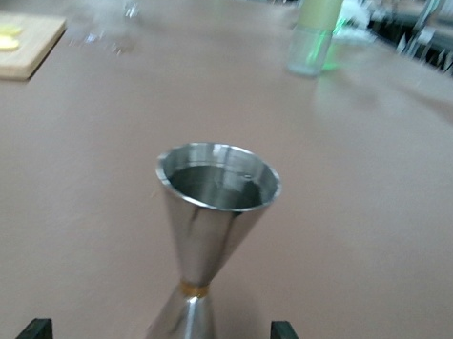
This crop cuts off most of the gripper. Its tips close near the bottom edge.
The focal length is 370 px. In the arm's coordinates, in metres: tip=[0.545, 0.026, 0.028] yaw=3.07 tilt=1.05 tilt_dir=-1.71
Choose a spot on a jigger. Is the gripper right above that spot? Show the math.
Jigger: at (209, 250)
Going straight down, the gripper lands at: (162, 327)
Offset right in the image: about 0.015 m
Offset up in the image: about 0.005 m
Image right, in the arm's axes = (cos(yaw), sin(yaw)) = (cos(3.07), sin(3.07)) = (-0.997, 0.072)
Image up, in the arm's axes = (-sin(yaw), cos(yaw)) = (-0.072, -0.997)
Move = offset right * image right + offset up * image up = 0.015 * (-0.997, 0.072) + 0.005 * (-0.072, -0.997) = (-0.015, -0.004) m
Target = tip + move = (0.545, 0.026) + (-0.015, -0.004) = (0.530, 0.022) m
Length of the move = sqrt((-0.015)^2 + (-0.004)^2) = 0.016 m
Lined up (within 0.02 m)? 0.016 < 0.02, so yes
